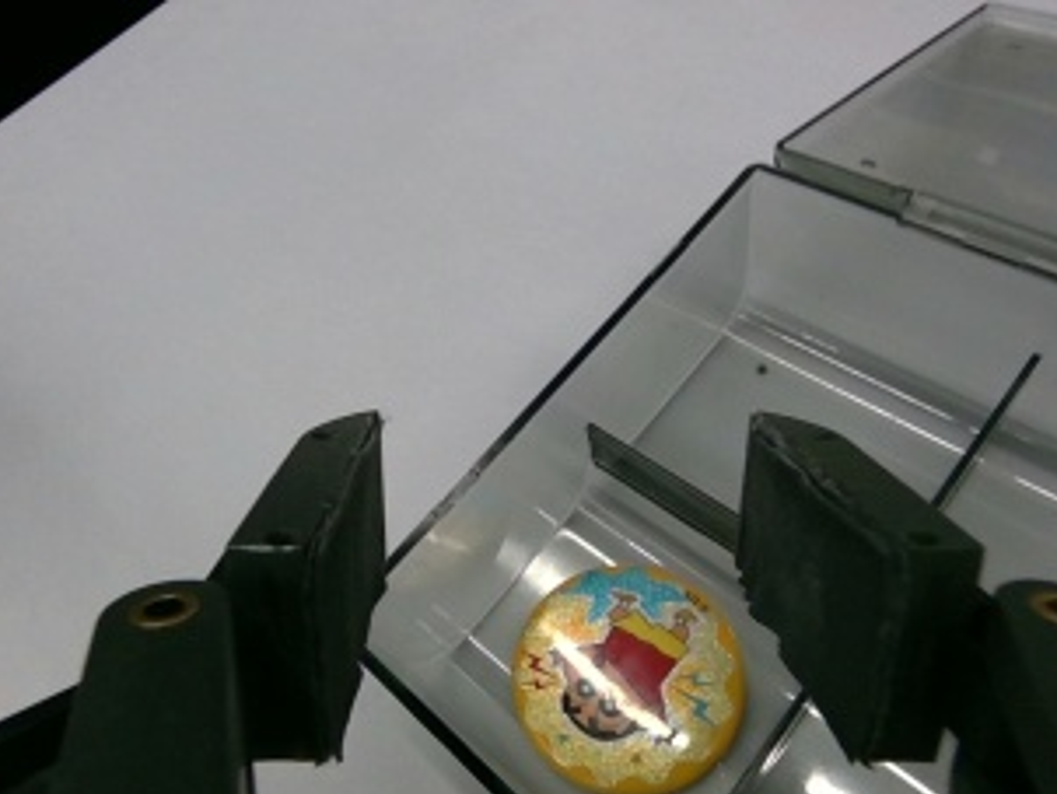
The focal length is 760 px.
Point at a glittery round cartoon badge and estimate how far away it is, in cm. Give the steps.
Pixel: (628, 669)
Opposite edges: (516, 682), (743, 682)
Span in pixels = 743 - 516 = 227 px
Physical span ~ 4.2 cm
Distance = focal length * physical span / span in pixels = 760 * 4.2 / 227 = 14.1 cm
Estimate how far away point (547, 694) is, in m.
0.14
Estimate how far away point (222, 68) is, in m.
0.31
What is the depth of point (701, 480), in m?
0.17
